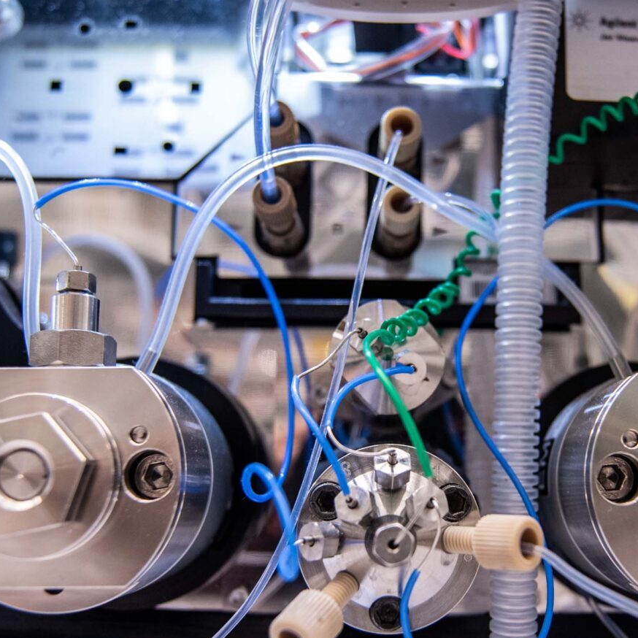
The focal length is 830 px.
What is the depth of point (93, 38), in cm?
24.8
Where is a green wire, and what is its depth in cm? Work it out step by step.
Position in the image: (413, 326)
Edges: (420, 469), (498, 190)
Size in the image = √((498 − 420)² + (469 − 190)²) = 290 px
Physical size ≈ 5.9 cm
Depth = focal length × physical size ÷ size in the image = 830 × 5.9 ÷ 290 = 16.9 cm
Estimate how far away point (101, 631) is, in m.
0.198
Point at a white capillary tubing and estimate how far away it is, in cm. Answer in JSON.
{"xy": [23, 197], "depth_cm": 16.6}
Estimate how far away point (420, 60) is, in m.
0.248
